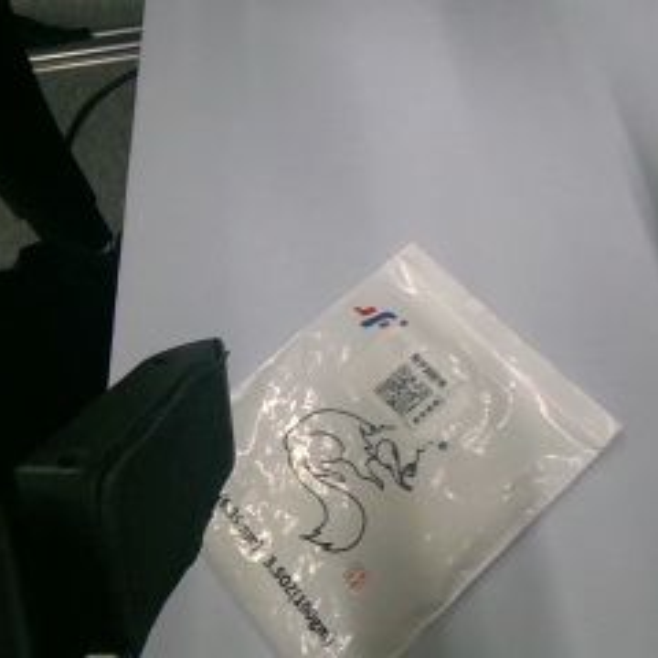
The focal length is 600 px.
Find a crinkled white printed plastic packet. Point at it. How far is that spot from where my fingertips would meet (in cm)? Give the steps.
Where the fingertips would meet: at (465, 363), depth ≈ 11.2 cm
Crinkled white printed plastic packet: at (418, 431), depth ≈ 15.1 cm
Forward = object depth - fingertip depth = 15.1 - 11.2 = 3.9 cm
Right of the fingertips ≈ -0.9 cm
Down from the fingertips ≈ 2.0 cm
Straight-line distance = √(forward² + right² + down²) = √(3.9² + (-0.9)² + 2.0²) = 4.5 cm
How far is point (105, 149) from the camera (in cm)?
98.7
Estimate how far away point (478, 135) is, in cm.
19.0
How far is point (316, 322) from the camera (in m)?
0.166
